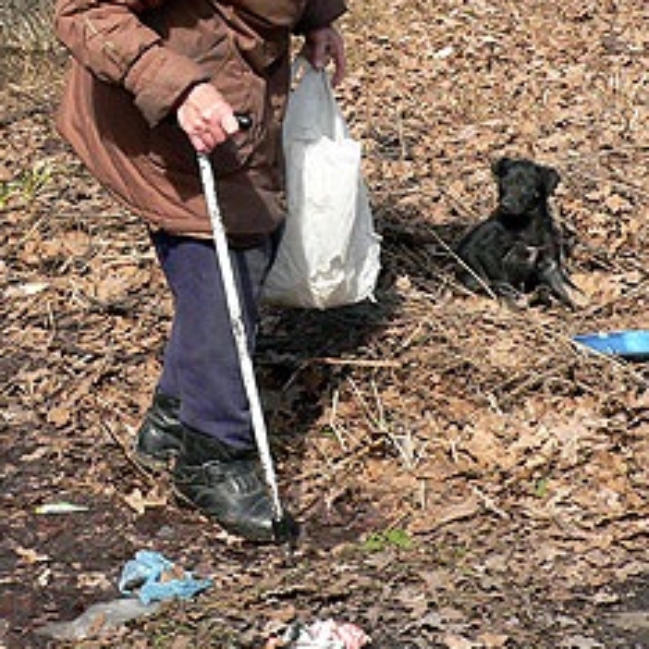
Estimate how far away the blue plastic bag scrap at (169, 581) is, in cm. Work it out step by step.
Endpoints: (127, 561), (193, 598)
Real span ≈ 16.0 cm
Span in pixels = √((193 − 127)² + (598 − 561)²) = 76 px
Focal length ≈ 2110 px
Depth = focal length × real span ÷ span in pixels = 2110 × 16.0 ÷ 76 = 444.2 cm
